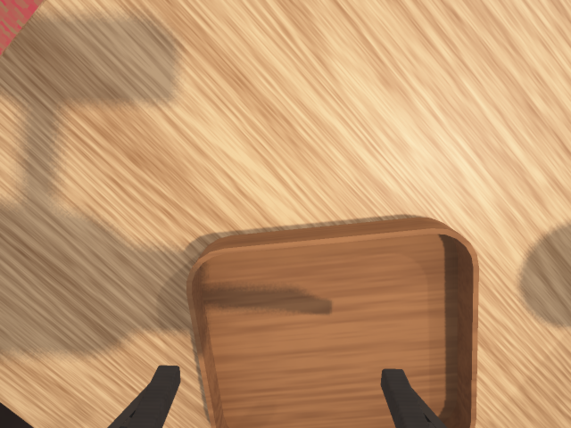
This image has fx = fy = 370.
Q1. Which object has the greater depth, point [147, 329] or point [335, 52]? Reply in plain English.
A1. Point [147, 329], by depth.

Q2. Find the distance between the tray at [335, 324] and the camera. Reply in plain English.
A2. Maybe 18.9 centimetres.

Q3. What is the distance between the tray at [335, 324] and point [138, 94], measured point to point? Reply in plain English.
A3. 14.3 centimetres

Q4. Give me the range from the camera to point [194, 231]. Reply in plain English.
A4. Approximately 18.1 centimetres.

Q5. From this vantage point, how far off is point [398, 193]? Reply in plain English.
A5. Roughly 17.5 centimetres.

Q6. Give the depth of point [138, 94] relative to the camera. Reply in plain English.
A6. 16.6 centimetres, roughly.

